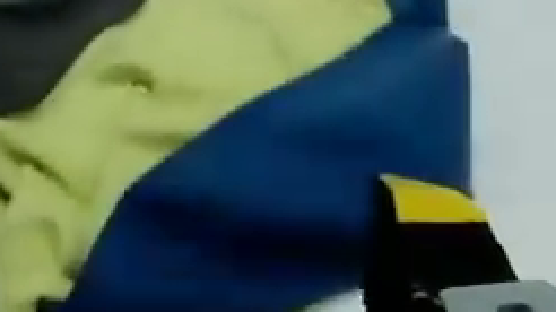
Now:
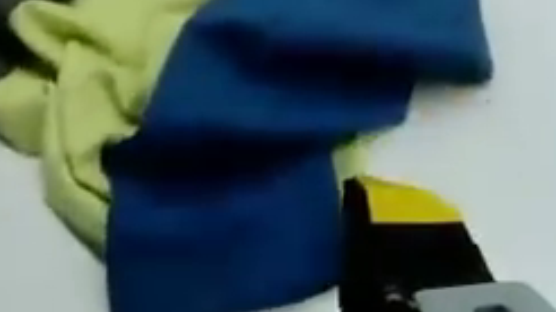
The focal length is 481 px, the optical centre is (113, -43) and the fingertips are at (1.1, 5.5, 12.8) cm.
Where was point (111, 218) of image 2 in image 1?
out of view
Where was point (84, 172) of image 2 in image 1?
out of view
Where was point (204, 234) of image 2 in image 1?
out of view
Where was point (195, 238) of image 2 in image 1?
out of view
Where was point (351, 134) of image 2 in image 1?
[300, 306]
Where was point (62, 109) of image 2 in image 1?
[3, 252]
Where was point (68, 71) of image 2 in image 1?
[17, 203]
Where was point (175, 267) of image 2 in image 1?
out of view
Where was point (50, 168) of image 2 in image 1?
out of view
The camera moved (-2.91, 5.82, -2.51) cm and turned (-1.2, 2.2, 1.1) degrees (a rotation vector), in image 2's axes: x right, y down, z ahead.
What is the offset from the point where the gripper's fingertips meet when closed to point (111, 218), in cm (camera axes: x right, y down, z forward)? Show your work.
Match in image 1: out of view, so can't triangulate
Depth ≈ 15.2 cm
Right of the camera ≈ -0.1 cm
Down from the camera ≈ 9.2 cm
Offset = (right, down, depth) − fingertips = (-0.1, 9.2, 15.2) − (1.1, 5.5, 12.8) = (-1.2, 3.7, 2.4) cm
Would the fingertips close on that exact spot? no
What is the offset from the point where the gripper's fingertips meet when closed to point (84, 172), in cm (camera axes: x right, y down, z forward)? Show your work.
Match in image 1: out of view, so can't triangulate
Depth ≈ 16.9 cm
Right of the camera ≈ -1.1 cm
Down from the camera ≈ 8.1 cm
Offset = (right, down, depth) − fingertips = (-1.1, 8.1, 16.9) − (1.1, 5.5, 12.8) = (-2.2, 2.6, 4.1) cm
Would the fingertips close on that exact spot? no
